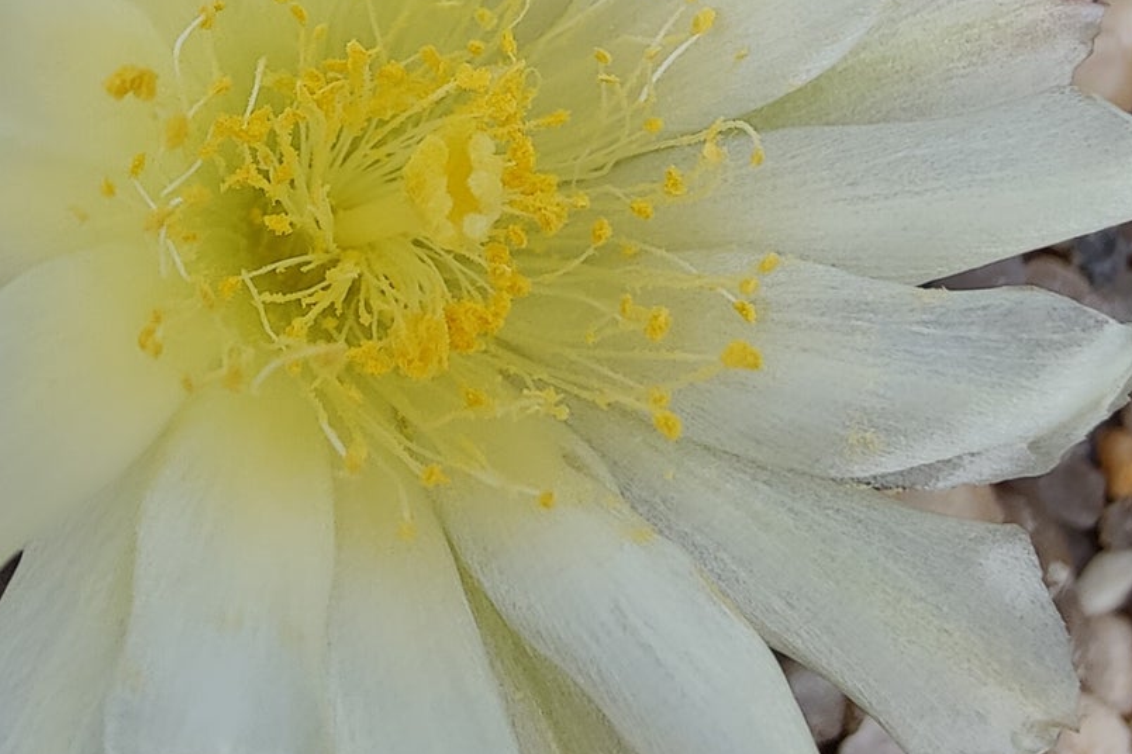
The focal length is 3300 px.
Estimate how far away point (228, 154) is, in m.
0.10
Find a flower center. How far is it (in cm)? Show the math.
Position in the image: (437, 173)
Opposite edges: (127, 68), (752, 312)
Span in the image = √((752 - 127)² + (312 - 68)²) = 671 px
Real span ≈ 2.0 cm
Distance = focal length · real span / span in the image = 3300 · 2.0 / 671 = 9.8 cm
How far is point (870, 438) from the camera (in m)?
0.09
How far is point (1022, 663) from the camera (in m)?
0.09
